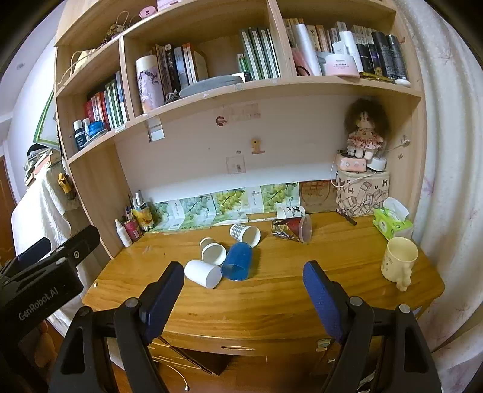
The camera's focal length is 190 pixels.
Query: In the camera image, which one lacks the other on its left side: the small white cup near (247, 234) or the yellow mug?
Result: the small white cup
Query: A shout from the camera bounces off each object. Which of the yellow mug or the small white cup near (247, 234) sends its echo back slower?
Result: the small white cup
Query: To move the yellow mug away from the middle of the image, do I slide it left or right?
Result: right
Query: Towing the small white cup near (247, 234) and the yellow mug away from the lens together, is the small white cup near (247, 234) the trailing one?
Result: no
